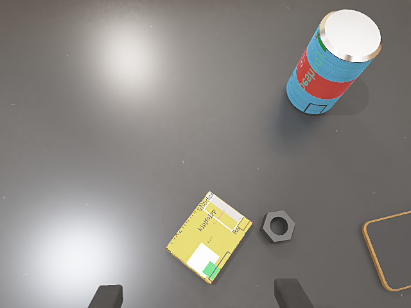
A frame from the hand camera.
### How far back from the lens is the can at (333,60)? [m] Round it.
Close to 0.36 m.

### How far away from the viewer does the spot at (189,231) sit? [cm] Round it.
About 38 cm.

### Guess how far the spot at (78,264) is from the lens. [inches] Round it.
Approximately 15 in.

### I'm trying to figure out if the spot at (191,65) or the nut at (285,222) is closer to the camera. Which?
The nut at (285,222) is nearer.

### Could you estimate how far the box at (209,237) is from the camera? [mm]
Depth: 375 mm.

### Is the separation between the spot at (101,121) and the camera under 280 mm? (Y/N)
N.

